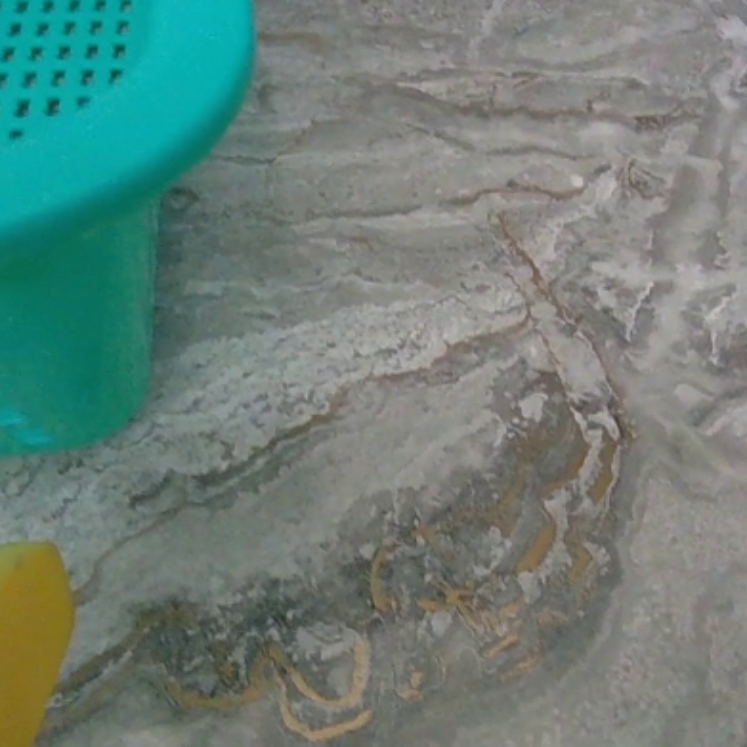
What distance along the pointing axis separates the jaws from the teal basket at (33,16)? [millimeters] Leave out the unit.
213
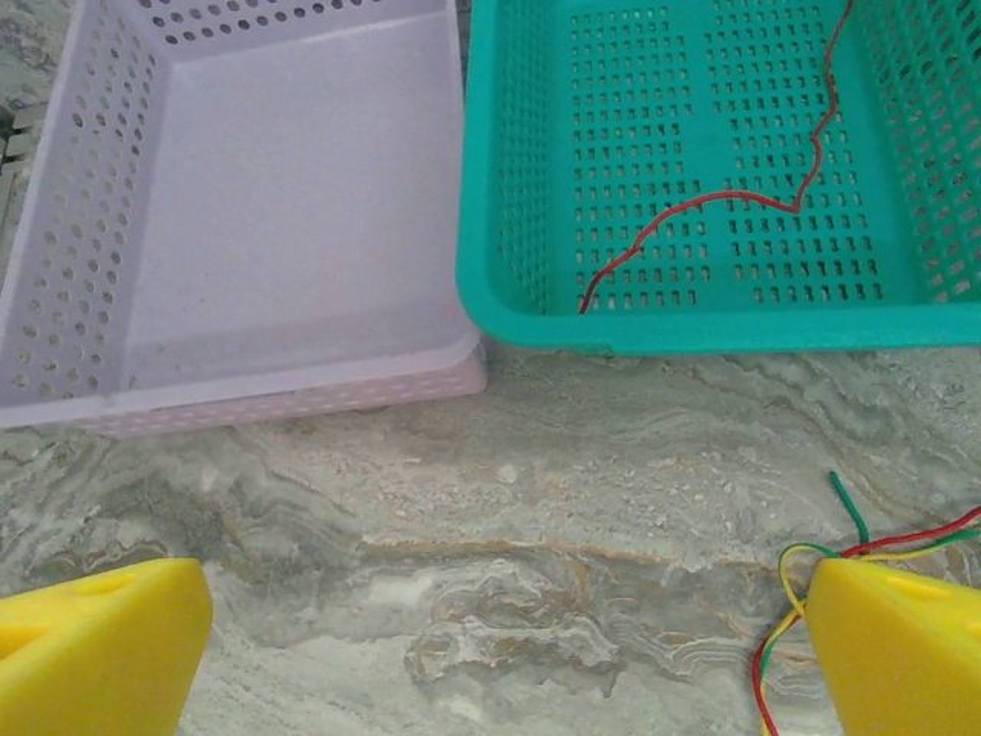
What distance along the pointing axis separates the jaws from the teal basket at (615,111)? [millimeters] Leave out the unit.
365
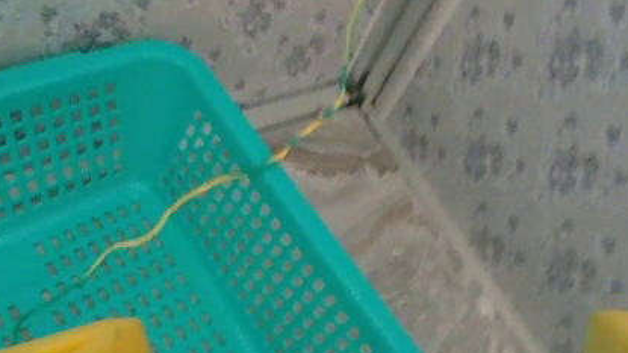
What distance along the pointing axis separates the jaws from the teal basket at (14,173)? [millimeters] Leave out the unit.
233
